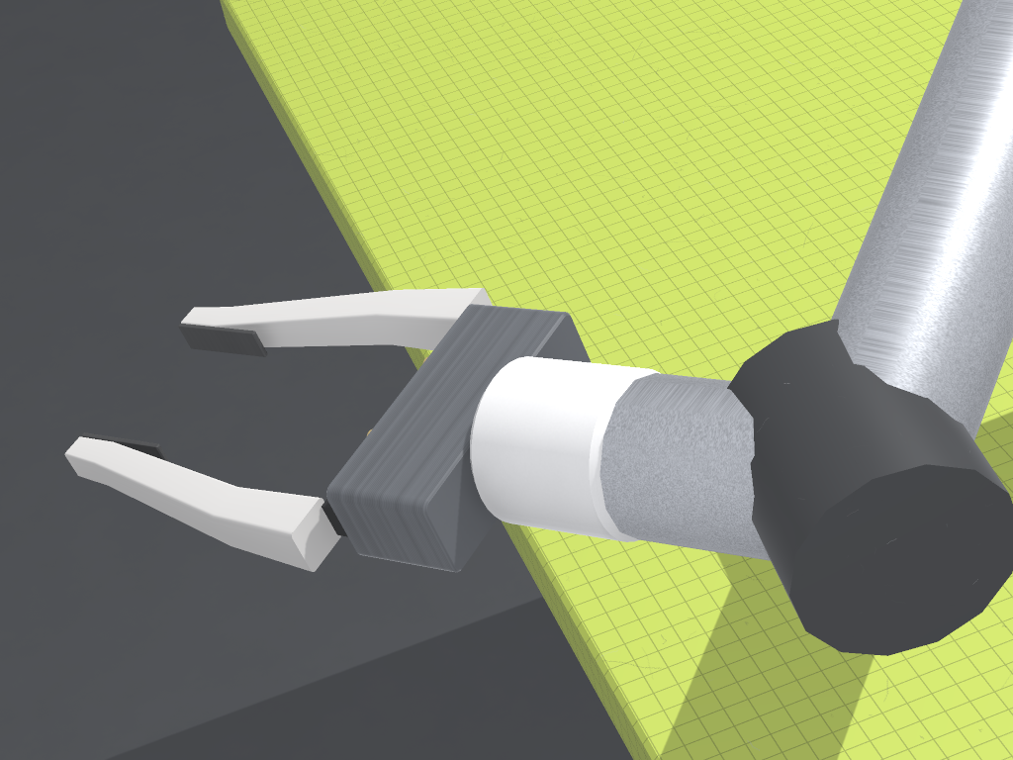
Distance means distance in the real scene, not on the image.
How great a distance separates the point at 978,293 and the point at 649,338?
0.333m

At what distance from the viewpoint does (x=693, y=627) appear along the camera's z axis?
766mm

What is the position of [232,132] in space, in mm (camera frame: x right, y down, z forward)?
(-318, -288, 2480)

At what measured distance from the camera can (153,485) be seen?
2.282 ft

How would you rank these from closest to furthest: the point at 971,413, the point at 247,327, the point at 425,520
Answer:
the point at 971,413
the point at 425,520
the point at 247,327

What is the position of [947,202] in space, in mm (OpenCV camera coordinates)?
(123, -49, 595)

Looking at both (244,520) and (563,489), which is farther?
(244,520)

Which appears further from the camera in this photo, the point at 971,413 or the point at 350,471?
the point at 350,471

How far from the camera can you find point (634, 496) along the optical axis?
0.604m

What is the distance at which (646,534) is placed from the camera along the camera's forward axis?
61.3cm

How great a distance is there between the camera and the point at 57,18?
2815mm

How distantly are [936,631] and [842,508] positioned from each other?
5.7 cm

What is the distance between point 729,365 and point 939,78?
275 mm

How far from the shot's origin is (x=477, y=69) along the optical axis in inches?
44.47

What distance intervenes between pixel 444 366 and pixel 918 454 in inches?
7.13

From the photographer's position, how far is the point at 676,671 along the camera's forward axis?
75.1 cm

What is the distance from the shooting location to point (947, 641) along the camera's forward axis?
0.739 metres

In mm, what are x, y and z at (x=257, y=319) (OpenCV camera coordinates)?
(-88, -21, 751)

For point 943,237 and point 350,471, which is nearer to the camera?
point 943,237

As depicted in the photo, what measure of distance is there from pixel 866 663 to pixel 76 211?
1792 millimetres

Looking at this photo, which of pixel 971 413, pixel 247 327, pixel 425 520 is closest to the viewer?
pixel 971 413

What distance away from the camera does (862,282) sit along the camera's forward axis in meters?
0.595

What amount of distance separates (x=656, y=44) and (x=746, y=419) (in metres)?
0.563
